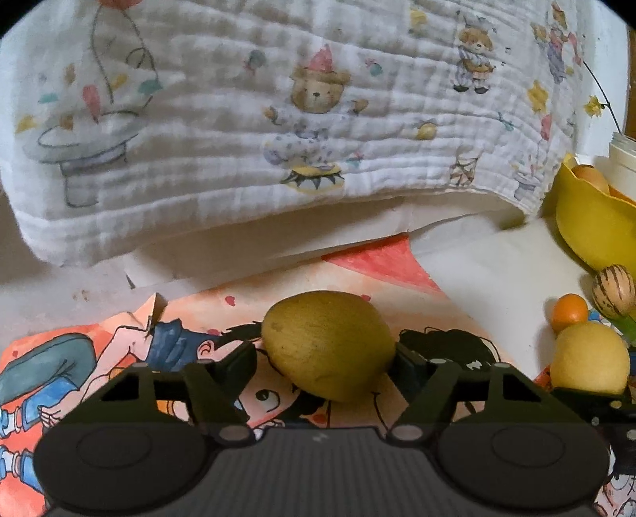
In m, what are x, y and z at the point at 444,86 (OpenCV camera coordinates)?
(0.079, -0.121, 0.147)

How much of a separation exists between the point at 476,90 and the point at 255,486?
234 millimetres

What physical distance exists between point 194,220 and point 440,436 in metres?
0.108

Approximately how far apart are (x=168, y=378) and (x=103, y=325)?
0.134m

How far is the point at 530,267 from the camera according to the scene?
244 mm

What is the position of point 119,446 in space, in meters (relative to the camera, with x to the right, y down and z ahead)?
(-0.044, 0.037, 0.045)

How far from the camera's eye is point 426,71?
13.8 centimetres

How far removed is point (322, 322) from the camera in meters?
0.128

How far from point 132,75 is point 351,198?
0.129 metres

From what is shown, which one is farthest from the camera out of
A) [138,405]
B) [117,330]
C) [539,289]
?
[539,289]

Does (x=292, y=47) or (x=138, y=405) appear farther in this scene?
(x=292, y=47)

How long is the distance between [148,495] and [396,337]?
0.559 feet

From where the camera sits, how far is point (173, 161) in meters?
0.089

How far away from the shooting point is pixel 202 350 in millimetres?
170

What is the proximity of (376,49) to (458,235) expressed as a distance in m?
0.199

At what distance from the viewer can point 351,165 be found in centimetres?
15.2

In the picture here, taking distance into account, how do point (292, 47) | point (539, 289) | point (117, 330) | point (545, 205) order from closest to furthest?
1. point (292, 47)
2. point (117, 330)
3. point (539, 289)
4. point (545, 205)

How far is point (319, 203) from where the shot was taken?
0.151m

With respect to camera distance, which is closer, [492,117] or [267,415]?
[267,415]

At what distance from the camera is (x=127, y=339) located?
0.544 ft

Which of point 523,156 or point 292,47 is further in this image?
point 523,156

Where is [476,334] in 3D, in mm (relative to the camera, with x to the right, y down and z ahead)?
(109, 41, 183)

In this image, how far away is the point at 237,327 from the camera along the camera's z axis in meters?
0.185
